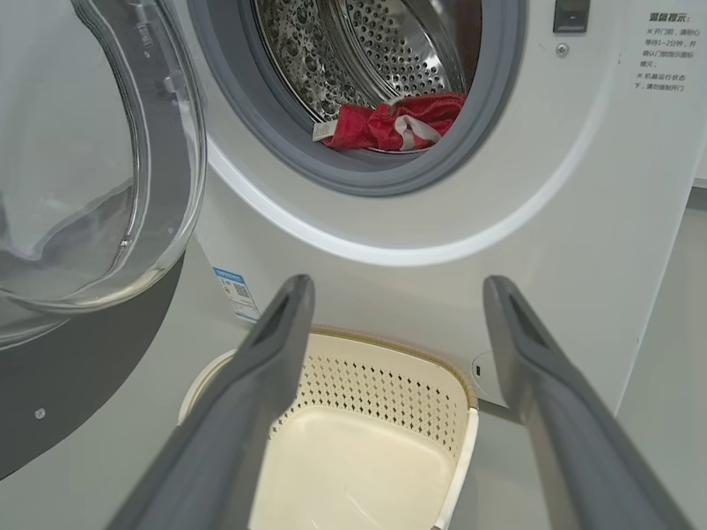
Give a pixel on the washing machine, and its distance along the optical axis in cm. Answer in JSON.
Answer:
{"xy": [592, 197], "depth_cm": 30.7}

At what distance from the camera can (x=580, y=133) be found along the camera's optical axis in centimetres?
29.7

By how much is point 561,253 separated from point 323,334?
28.5cm

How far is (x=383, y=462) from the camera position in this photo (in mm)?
521

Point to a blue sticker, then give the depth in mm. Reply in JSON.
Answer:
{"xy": [234, 290], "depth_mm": 679}

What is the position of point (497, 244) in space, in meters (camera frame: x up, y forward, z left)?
(0.018, 0.374, -0.126)

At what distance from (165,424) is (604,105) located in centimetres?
63.1

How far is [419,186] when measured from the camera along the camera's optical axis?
398 millimetres

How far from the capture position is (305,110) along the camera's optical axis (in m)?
0.50

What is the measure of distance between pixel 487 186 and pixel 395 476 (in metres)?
0.35

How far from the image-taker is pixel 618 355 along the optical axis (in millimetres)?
385

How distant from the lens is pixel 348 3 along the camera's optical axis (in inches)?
26.71

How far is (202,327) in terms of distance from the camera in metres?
0.76

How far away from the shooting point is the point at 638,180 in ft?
0.93

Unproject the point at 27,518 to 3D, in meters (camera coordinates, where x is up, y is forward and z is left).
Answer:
(-0.303, 0.535, 0.390)

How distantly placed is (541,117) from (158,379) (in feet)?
2.10

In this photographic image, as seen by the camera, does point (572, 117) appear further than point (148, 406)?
No

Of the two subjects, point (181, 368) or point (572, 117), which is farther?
point (181, 368)

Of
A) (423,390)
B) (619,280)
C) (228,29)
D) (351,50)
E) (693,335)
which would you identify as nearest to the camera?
(619,280)

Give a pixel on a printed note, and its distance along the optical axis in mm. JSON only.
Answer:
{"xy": [668, 52], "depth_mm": 231}
